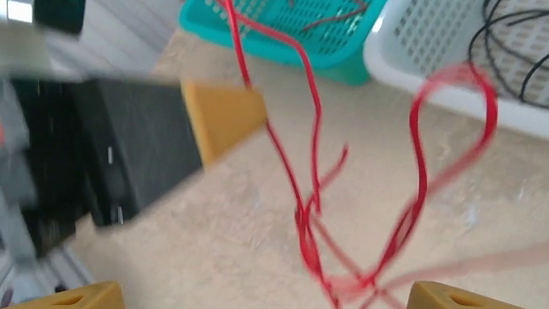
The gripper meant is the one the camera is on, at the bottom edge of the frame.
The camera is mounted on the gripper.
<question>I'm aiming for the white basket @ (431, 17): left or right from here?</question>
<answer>right</answer>
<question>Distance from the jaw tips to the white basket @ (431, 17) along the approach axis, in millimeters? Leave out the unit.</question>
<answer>308</answer>
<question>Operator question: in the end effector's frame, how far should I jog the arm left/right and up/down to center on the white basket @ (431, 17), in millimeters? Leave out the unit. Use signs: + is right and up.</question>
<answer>[151, 32]</answer>
